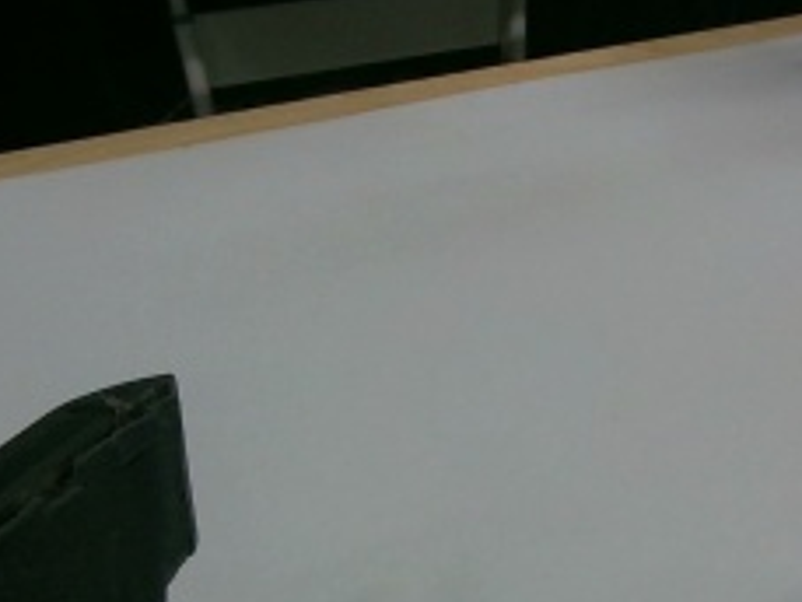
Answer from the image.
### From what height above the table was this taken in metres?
0.155 m

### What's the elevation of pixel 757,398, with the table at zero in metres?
0.000 m

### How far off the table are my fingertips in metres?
0.078 m

